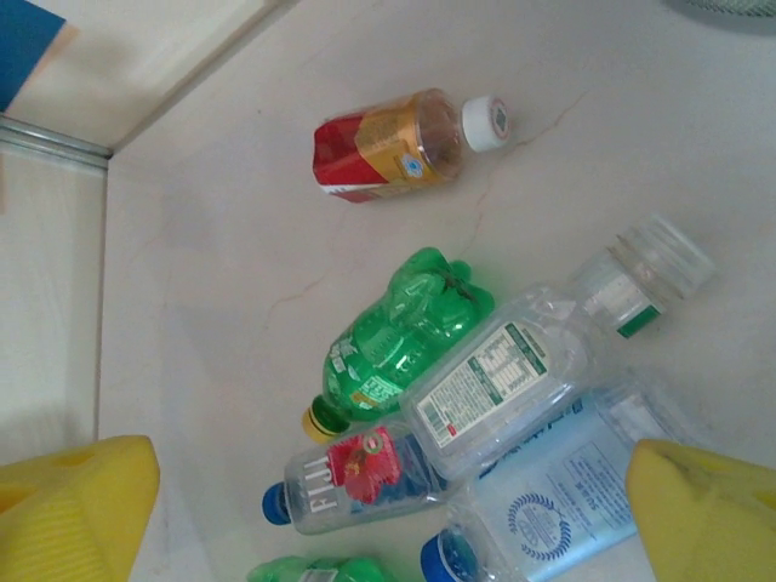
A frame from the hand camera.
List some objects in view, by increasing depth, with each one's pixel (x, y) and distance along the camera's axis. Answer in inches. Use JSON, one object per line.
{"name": "clear plastic bottle", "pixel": [558, 500], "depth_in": 8.1}
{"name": "clear plastic bottle", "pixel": [524, 364], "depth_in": 8.7}
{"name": "green plastic bottle", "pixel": [429, 303], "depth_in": 10.4}
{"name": "clear plastic bottle", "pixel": [420, 140], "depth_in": 11.1}
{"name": "Fiji water bottle", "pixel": [380, 471], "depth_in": 11.1}

